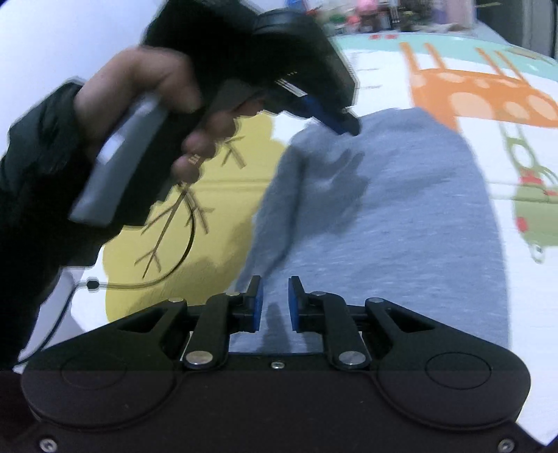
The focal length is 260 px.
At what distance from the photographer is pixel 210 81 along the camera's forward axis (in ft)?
0.395

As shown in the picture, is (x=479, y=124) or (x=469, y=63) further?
(x=469, y=63)

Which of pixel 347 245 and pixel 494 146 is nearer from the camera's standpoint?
pixel 347 245

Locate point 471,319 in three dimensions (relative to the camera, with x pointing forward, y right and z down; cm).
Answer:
(14.3, 14.7, 7.8)

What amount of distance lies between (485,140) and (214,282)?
414mm

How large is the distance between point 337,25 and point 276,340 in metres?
0.825

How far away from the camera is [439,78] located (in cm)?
37.0

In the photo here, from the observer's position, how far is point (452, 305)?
15.9 cm

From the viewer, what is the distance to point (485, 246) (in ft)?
0.544

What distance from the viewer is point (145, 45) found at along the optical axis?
9.9 centimetres

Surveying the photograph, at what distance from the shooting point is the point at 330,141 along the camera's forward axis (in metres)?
0.274

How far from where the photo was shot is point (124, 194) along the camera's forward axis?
0.350 ft

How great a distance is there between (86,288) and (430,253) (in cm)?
53.8

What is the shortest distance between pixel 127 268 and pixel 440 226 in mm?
429

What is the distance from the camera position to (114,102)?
9.5 centimetres

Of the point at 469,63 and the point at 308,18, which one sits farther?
the point at 469,63

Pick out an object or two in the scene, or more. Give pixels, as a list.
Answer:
- thin cable (70,296)

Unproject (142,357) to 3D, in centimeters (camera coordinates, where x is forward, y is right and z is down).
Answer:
(5.0, -3.2, 3.4)
